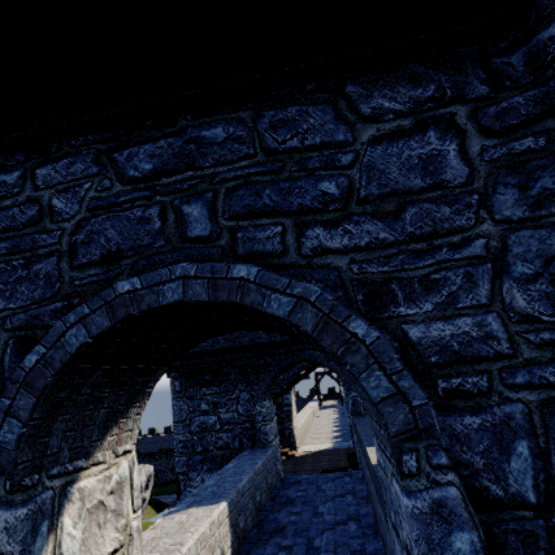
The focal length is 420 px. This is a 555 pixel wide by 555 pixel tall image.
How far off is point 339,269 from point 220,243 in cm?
95

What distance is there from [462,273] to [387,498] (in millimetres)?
2319

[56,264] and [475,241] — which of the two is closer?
[475,241]

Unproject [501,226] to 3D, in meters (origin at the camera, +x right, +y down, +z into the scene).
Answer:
(1.56, -0.37, 3.04)

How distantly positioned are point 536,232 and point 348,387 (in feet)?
39.2

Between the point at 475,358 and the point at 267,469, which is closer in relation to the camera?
the point at 475,358

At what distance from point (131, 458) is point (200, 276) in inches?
116

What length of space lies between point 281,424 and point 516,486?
20.4m

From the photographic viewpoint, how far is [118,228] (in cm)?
344

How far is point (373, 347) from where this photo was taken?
2869mm

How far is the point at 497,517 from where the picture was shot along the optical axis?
266cm

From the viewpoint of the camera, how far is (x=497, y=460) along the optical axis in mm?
2726

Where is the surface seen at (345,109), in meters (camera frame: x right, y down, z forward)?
(0.54, -1.38, 3.41)

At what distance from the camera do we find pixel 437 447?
268 centimetres

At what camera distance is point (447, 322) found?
294cm

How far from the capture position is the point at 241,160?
3.43 m

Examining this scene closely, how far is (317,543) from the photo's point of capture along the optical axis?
26.6 feet

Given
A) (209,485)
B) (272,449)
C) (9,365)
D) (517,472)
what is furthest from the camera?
(272,449)

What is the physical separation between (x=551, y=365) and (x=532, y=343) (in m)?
0.17

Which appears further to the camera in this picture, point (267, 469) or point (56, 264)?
point (267, 469)

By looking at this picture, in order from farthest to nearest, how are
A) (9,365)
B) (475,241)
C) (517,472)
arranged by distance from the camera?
1. (9,365)
2. (475,241)
3. (517,472)

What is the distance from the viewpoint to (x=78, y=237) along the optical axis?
3.47m

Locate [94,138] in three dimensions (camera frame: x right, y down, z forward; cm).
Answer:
(-170, -129, 369)
